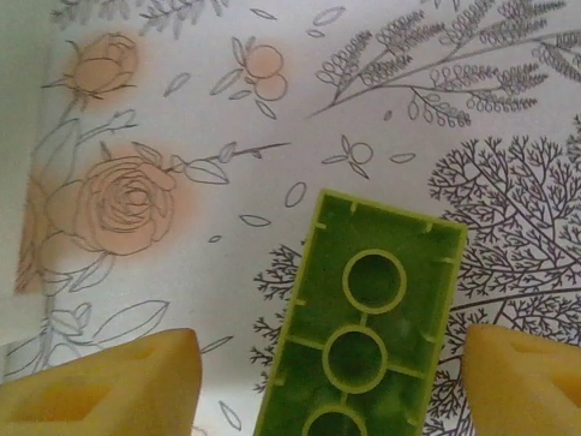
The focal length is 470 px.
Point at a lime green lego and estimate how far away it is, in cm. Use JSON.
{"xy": [361, 335], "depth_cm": 10.3}
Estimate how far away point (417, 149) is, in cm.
12.3
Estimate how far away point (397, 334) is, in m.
0.098
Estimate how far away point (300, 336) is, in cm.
9.7
